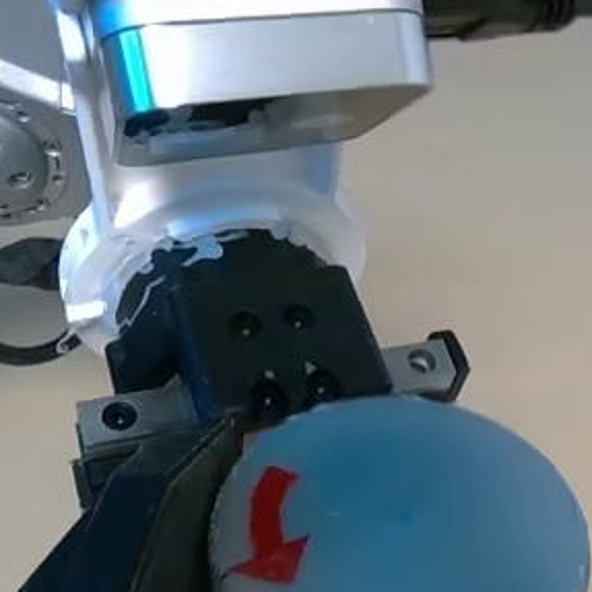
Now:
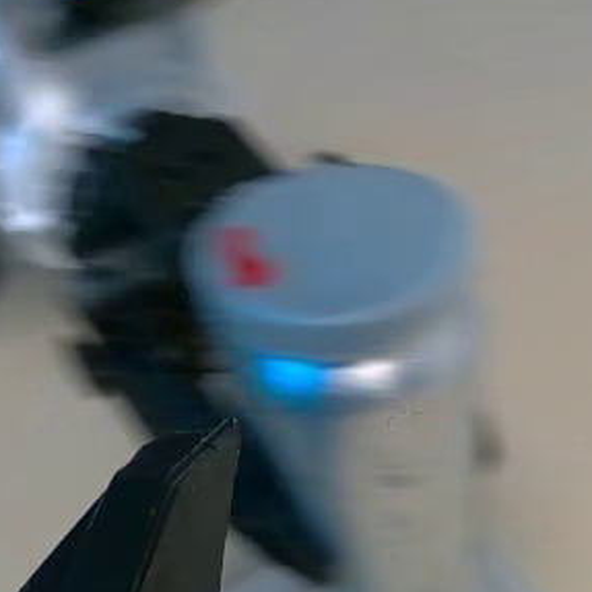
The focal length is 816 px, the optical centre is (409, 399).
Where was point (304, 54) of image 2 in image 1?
[453, 134]
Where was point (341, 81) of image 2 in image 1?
[484, 171]
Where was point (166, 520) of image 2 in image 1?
on the gripper
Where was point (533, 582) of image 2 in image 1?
out of view
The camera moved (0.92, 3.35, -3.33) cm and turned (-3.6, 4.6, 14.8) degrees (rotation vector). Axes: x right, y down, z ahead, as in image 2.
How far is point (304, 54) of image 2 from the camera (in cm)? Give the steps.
In image 1: (453, 134)
Lens distortion: small
Corrected for the turn = (453, 134) rotated by (3.6, -4.6, -14.8) degrees = (311, 82)
Parallax in y = 82 - 54 = 28 px
Pixels from centre = 82 - 399 = -317 px
Depth = (focal length * move down - pixels from centre * move ahead) / parallax = (816 * 3.35 - (-317) * (-3.33)) / 28 = (2733.6 - 1055.61) / 28 = 1677.99 / 28 = 59.9 cm
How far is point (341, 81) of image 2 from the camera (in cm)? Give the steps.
In image 1: (484, 171)
Lens distortion: small
Corrected for the turn = (484, 171) rotated by (3.6, -4.6, -14.8) degrees = (351, 112)
Parallax in y = 112 - 81 = 31 px
Pixels from centre = 112 - 399 = -287 px
Depth = (focal length * move down - pixels from centre * move ahead) / parallax = (816 * 3.35 - (-287) * (-3.33)) / 31 = (2733.6 - 955.71) / 31 = 1777.89 / 31 = 57.4 cm
